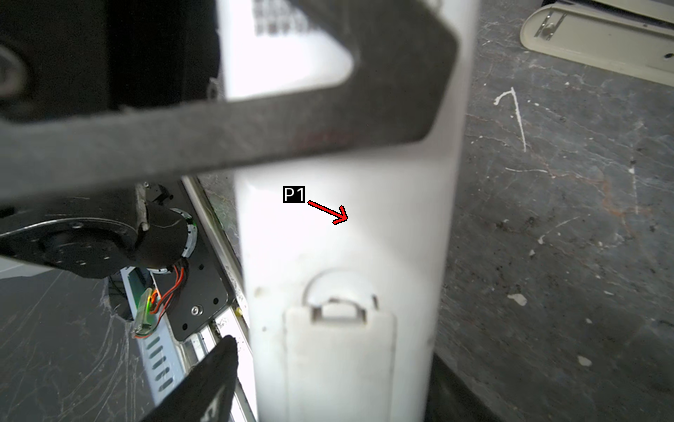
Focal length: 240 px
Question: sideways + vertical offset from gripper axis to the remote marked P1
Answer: Needs 0.5cm right and 6.5cm up to point at the remote marked P1.

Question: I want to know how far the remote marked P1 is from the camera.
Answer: 4.6cm, roughly.

